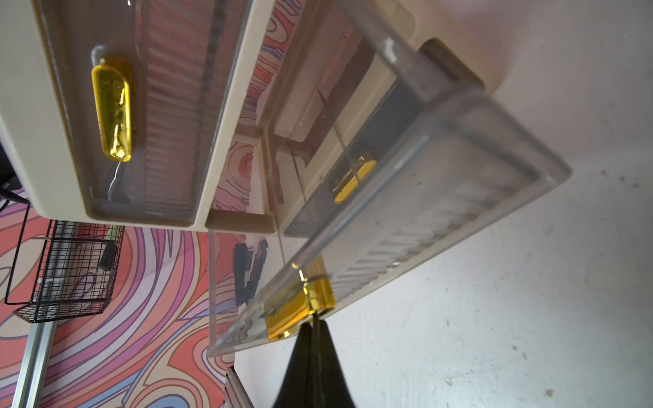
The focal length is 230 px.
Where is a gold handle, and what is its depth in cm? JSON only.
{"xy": [112, 74], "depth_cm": 10.2}
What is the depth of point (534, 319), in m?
0.13
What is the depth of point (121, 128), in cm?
12.0
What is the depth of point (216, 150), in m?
0.14
